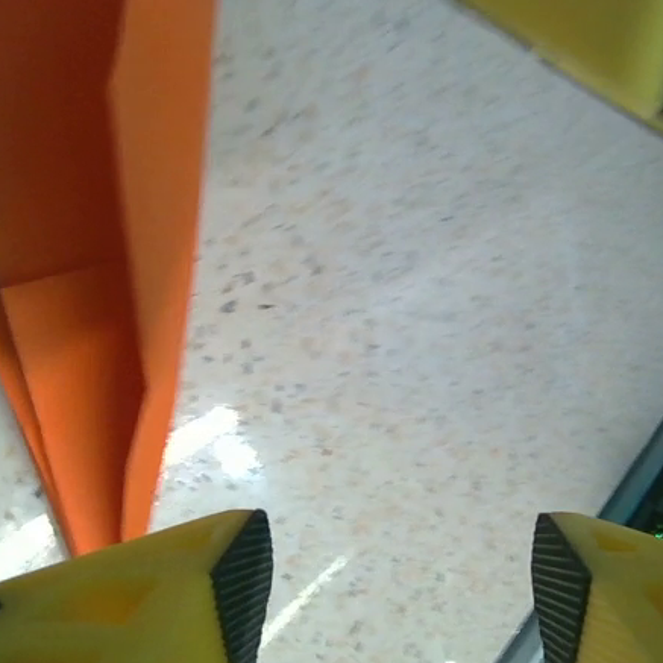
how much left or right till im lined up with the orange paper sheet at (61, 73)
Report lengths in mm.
left: 72

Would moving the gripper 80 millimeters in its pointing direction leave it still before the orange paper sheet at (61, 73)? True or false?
False.

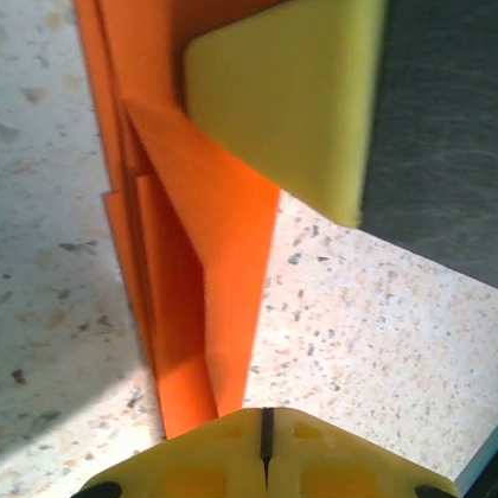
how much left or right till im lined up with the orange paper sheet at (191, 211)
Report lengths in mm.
left: 16

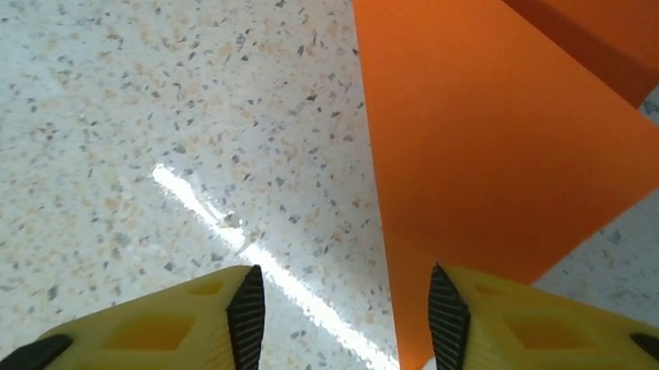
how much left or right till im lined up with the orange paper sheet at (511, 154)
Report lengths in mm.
right: 41

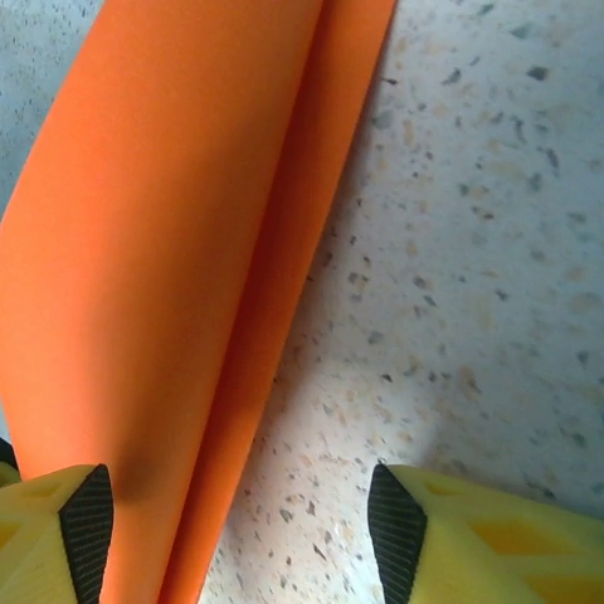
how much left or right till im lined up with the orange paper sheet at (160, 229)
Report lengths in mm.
left: 16

